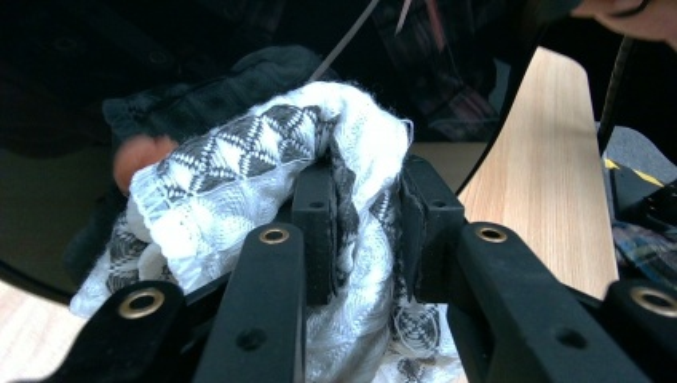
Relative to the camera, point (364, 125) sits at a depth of 83 millimetres.
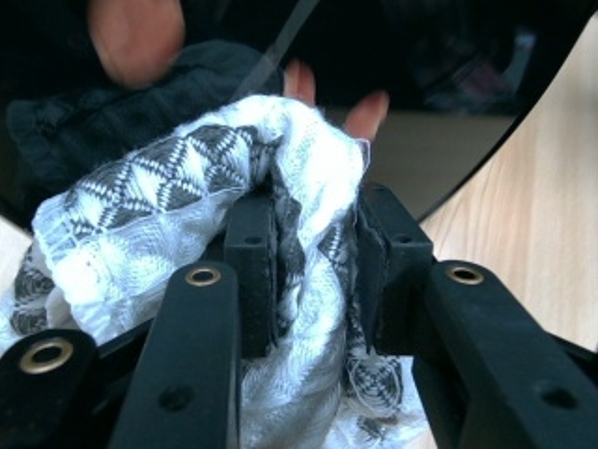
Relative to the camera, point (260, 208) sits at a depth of 90 millimetres.
